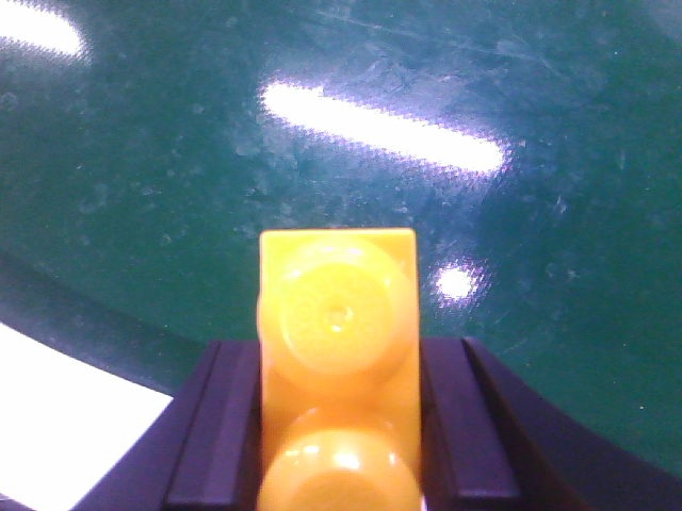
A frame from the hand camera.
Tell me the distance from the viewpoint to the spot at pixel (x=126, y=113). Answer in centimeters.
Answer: Around 33.9 cm.
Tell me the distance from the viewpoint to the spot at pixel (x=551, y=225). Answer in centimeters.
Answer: Around 31.3 cm.
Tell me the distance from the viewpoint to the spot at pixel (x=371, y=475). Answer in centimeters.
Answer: Around 8.7 cm.
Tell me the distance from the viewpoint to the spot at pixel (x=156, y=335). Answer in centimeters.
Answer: Around 28.1 cm.
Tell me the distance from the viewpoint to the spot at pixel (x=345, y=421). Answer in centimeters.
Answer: Around 9.6 cm.
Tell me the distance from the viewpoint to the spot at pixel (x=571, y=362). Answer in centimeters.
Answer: Around 28.2 cm.
